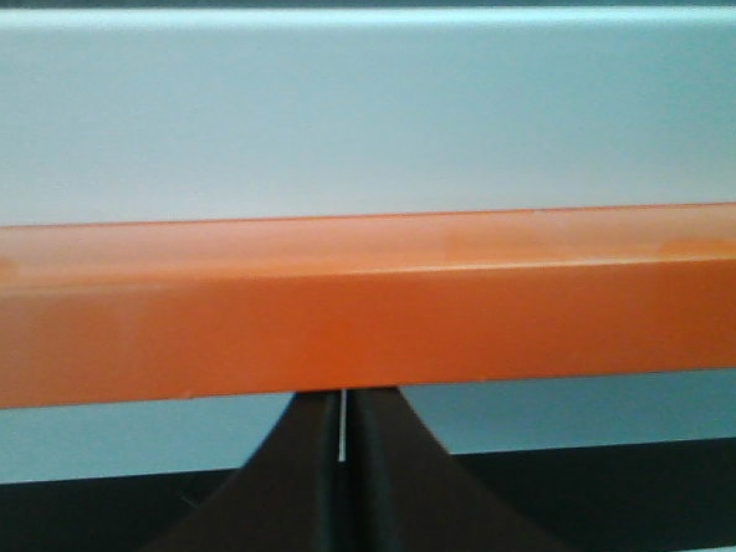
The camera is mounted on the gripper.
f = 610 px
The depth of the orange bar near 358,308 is 97 millimeters.
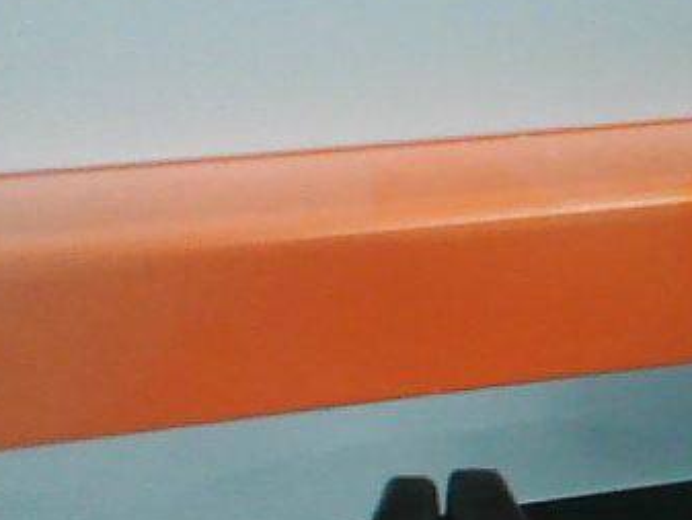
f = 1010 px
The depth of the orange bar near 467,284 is 119 millimeters.
